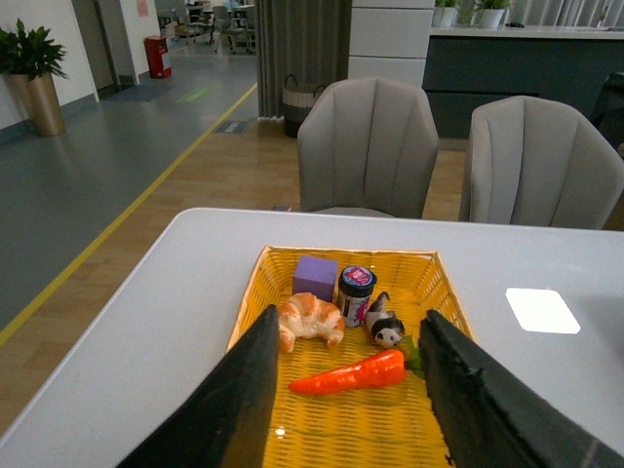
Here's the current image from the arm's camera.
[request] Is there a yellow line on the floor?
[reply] Yes, there is
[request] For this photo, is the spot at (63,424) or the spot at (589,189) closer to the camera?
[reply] The spot at (63,424).
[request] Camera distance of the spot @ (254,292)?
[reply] 0.534 m.
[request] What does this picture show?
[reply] A robot gripper reaches over a white table in an office, where a yellow tray holds a croissant, a carrot, a purple block, a jar and a small panda toy.
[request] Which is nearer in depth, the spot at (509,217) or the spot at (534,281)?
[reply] The spot at (534,281).
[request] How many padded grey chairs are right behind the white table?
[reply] Two chairs
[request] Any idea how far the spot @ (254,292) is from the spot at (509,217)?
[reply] 0.920 m.
